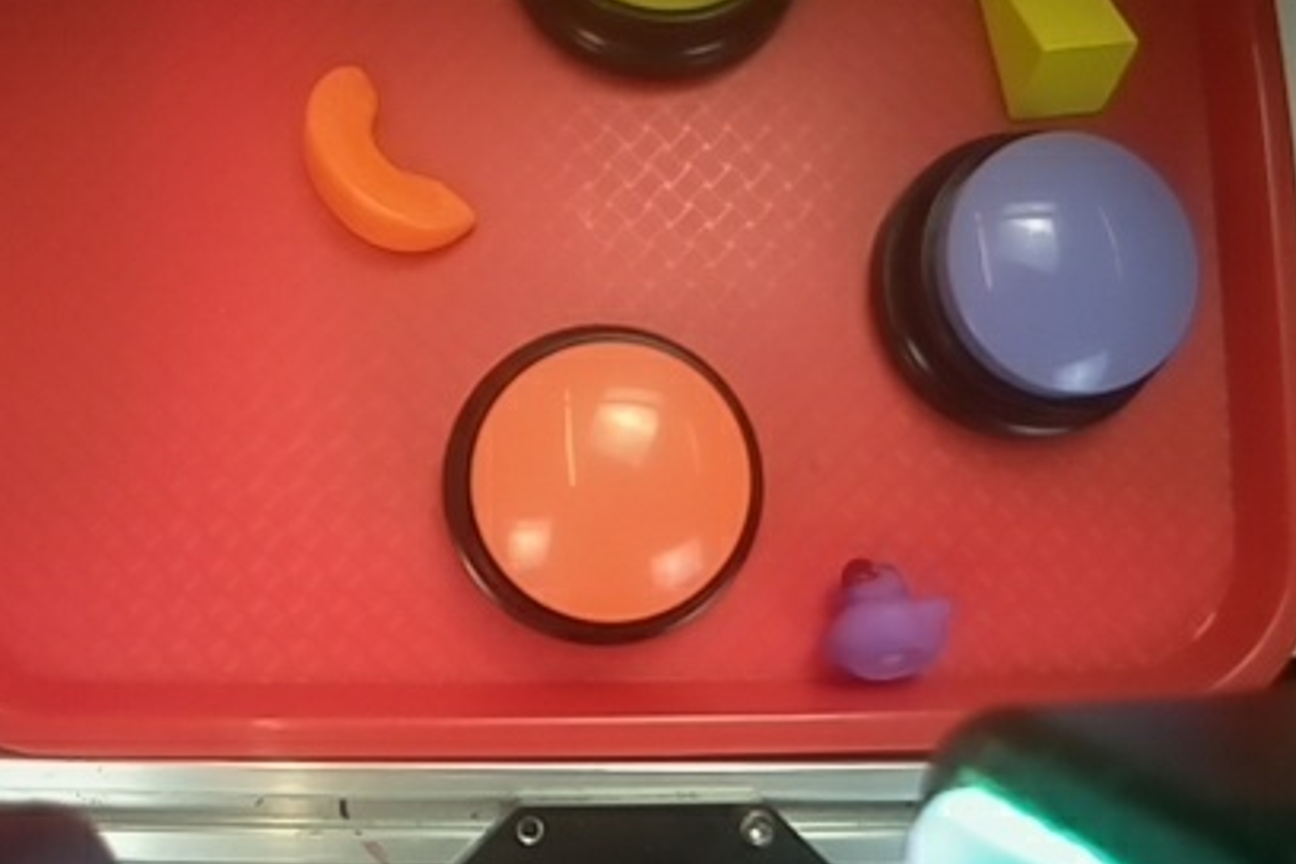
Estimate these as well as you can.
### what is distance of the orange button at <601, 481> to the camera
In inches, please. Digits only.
10.8

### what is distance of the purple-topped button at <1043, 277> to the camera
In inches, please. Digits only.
11.0

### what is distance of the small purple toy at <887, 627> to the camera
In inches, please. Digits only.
11.4

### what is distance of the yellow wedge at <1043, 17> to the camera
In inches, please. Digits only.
11.7

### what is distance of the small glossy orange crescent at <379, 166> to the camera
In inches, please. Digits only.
11.9

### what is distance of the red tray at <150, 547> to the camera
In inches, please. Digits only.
12.0

